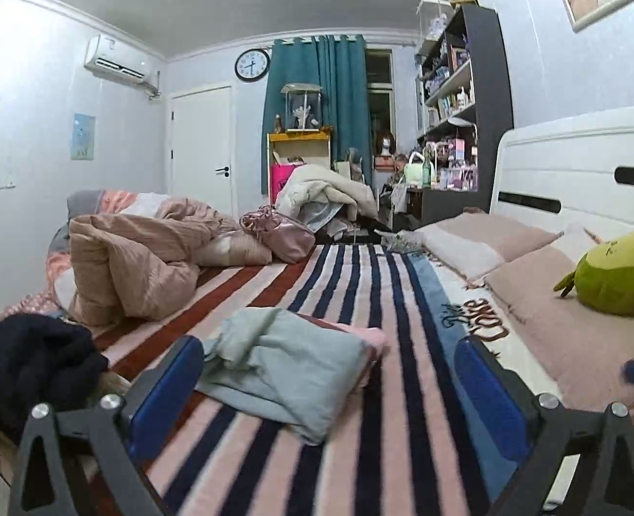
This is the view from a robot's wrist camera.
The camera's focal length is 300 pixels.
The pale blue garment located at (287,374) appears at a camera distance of forty centimetres.
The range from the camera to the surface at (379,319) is seventy centimetres.
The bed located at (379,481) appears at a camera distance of twenty-six centimetres.
